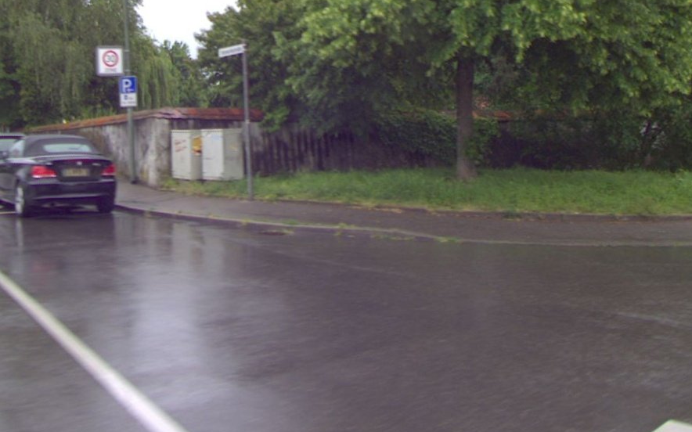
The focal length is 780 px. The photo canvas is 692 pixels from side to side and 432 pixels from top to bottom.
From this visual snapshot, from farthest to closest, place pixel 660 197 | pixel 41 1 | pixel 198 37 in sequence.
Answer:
1. pixel 41 1
2. pixel 198 37
3. pixel 660 197

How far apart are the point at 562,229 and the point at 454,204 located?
6.48ft

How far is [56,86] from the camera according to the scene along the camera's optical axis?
3342cm

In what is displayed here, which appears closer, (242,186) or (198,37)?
(242,186)

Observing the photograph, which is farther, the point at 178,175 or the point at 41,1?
the point at 41,1

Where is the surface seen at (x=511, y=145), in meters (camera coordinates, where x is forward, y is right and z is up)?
(21.89, 4.29, 1.84)

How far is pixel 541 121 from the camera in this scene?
20.1 meters

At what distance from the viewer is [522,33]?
1185cm

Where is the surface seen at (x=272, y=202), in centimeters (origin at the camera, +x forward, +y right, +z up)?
(1414, -132, 22)

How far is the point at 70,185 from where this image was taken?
41.1ft

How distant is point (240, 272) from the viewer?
51.6 ft

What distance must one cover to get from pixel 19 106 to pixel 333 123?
1035 inches

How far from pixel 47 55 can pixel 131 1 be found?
8348mm

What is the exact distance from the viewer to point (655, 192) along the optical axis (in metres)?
14.6

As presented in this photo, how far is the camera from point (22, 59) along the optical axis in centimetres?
3284

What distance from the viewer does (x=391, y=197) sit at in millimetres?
13953

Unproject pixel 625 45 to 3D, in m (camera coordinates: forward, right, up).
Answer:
(14.08, 4.62, 2.79)

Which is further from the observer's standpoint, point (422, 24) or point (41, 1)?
point (41, 1)

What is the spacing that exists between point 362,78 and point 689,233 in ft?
20.7

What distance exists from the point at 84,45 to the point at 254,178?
71.8ft

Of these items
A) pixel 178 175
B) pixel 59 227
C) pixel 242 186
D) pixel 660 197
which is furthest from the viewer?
pixel 178 175

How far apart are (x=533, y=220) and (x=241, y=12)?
827cm

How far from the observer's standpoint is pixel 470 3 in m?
12.2
